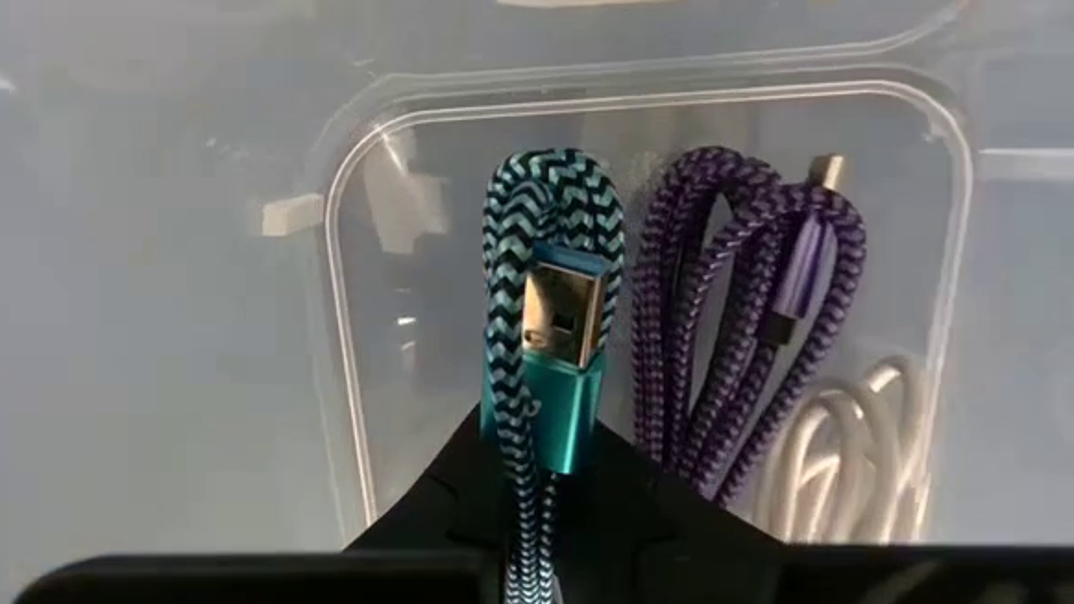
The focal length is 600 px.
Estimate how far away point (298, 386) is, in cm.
12.7
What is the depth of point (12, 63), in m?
0.107
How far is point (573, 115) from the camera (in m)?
0.112
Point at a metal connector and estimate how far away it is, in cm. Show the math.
Pixel: (566, 292)
Endpoints: (556, 357), (569, 267)
Span in the image = √((569 − 556)² + (357 − 267)²) = 91 px
Physical span ≈ 1.2 cm
Depth = focal length × physical span ÷ span in the image = 600 × 1.2 ÷ 91 = 7.9 cm
